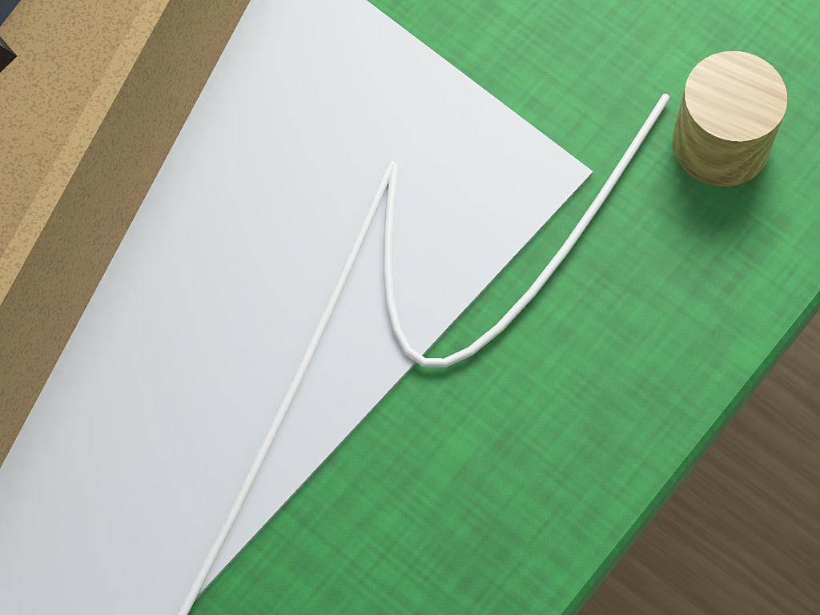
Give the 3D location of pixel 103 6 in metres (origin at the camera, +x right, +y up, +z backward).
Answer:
(-0.115, 0.113, -0.731)

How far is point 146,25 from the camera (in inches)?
25.41

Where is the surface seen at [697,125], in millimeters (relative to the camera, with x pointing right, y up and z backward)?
(100, 64, -679)

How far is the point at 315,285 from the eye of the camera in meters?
0.691

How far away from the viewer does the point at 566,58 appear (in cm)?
72.9

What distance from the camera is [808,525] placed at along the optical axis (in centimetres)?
136.0

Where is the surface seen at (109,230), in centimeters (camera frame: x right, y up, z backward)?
(-10.5, 2.7, -68.0)

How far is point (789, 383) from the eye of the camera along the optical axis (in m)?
1.400

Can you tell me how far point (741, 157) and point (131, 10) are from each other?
0.765 feet

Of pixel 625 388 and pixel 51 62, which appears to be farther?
pixel 51 62

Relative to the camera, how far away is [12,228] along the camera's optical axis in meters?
0.696

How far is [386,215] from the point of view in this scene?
69.8 cm

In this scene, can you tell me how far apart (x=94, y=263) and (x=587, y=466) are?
185mm

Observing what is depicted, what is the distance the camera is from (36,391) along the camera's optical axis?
26.41 inches

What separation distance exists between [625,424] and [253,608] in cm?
14.2

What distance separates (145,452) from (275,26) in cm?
17.3

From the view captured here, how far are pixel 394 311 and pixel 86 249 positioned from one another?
10.9cm

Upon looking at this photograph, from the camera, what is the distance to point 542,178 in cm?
70.7

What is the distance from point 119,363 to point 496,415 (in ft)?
0.435
